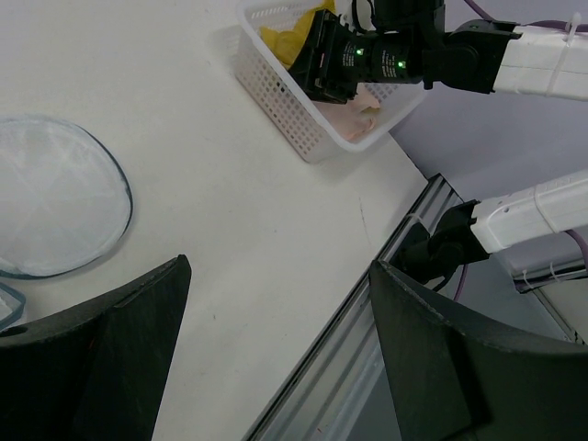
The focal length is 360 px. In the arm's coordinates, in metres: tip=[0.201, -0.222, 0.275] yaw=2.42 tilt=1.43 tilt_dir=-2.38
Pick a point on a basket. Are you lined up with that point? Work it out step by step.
Basket: at (260, 73)
Where the gripper would land if lowered straight down: (142, 356)
Gap right in the picture ≈ 0.064 m
Gap up in the picture ≈ 0.383 m
Picture right, in the arm's axes = (cos(yaw), sin(yaw)) = (cos(2.42), sin(2.42)) = (-0.751, 0.661)
Picture up, in the arm's axes = (-sin(yaw), cos(yaw)) = (-0.661, -0.751)
Move = gap right · picture right + gap up · picture up = 0.064 · (-0.751, 0.661) + 0.383 · (-0.661, -0.751) = (-0.301, -0.245) m
New position = tip + move = (0.201, -0.222) + (-0.301, -0.245) = (-0.100, -0.467) m
Length of the move = √((-0.301)² + (-0.245)²) = 0.388 m
Lined up (within 0.02 m)? 0.388 ≥ 0.02, so no
